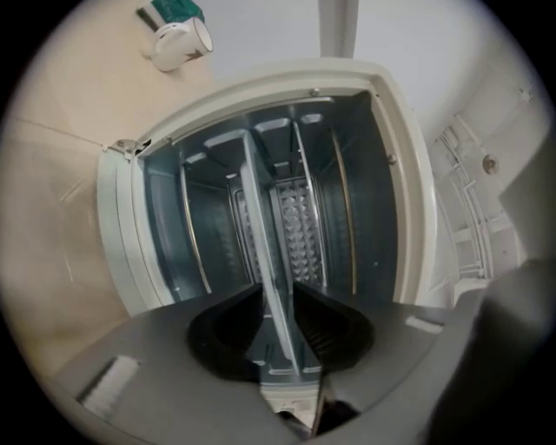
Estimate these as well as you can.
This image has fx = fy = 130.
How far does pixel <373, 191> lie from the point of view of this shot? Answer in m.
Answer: about 0.10 meters
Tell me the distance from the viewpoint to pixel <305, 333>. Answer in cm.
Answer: about 8 centimeters
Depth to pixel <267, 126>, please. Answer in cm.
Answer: about 10 centimeters
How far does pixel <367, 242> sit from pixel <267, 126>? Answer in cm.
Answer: about 15 centimeters
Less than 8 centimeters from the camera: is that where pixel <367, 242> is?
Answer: no
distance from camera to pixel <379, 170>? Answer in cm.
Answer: about 8 centimeters
